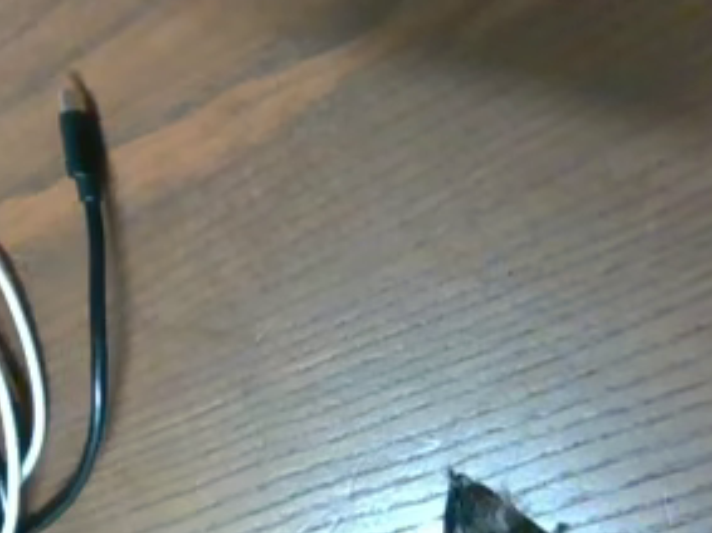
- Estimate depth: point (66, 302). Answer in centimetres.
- 22.7 centimetres
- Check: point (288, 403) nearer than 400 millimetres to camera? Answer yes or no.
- yes
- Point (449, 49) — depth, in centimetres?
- 19.9 centimetres
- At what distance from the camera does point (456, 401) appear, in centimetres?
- 20.6 centimetres
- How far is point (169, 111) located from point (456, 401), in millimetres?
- 105 millimetres
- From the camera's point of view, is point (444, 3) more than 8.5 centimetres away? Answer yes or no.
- yes
